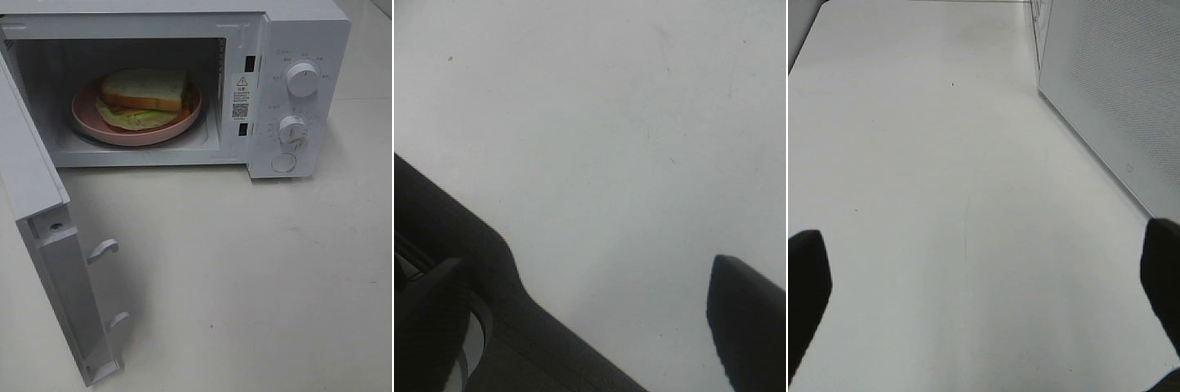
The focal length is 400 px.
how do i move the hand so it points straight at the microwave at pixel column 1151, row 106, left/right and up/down 6 inches right and 0 inches up
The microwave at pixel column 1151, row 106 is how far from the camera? 14 inches
